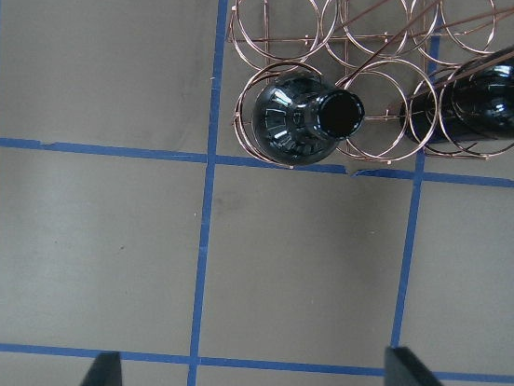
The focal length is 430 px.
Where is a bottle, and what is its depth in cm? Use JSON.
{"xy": [300, 94], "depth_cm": 30.3}
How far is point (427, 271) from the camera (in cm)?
50.4
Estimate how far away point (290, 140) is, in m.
0.31
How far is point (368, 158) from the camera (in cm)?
45.1
